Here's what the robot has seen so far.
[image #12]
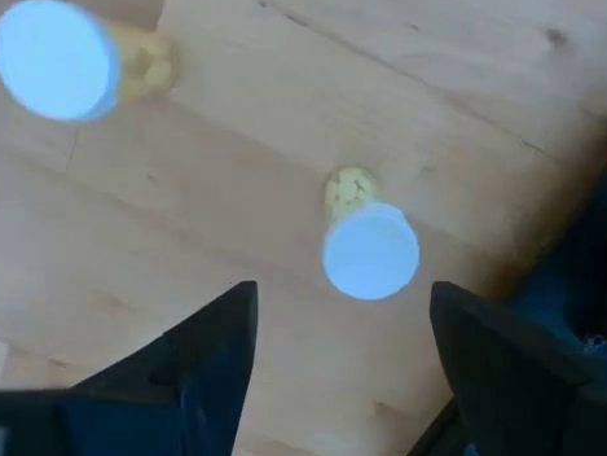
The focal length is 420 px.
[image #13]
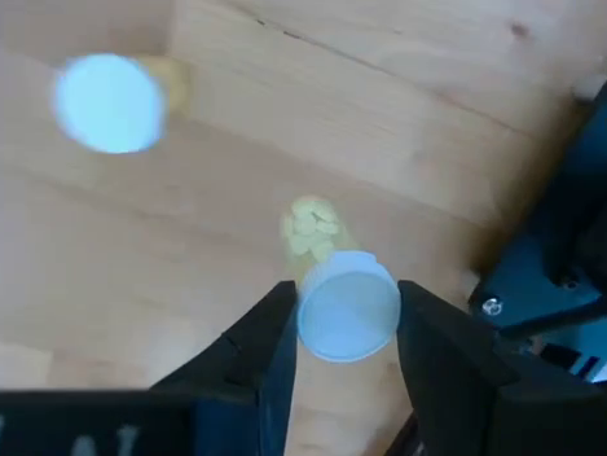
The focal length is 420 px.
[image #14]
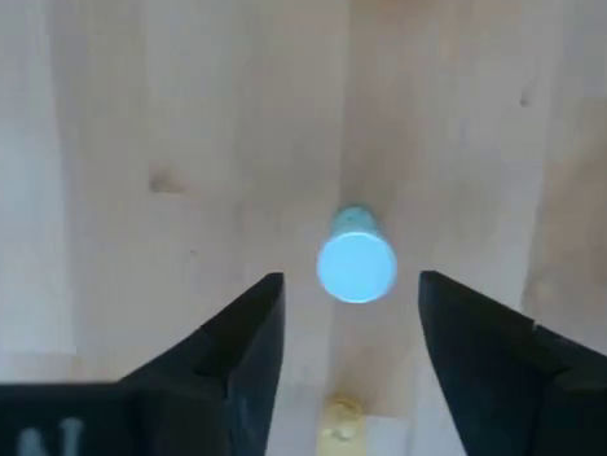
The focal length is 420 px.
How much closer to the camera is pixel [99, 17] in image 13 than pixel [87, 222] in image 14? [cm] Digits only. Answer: 5.8
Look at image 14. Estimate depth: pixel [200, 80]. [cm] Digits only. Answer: 19.8
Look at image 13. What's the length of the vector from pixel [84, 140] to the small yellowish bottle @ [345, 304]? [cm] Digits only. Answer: 8.5
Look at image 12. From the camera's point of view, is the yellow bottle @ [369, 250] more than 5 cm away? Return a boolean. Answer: true
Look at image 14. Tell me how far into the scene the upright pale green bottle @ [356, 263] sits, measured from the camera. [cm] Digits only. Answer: 14.6
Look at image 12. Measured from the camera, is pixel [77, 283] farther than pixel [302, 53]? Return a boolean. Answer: true
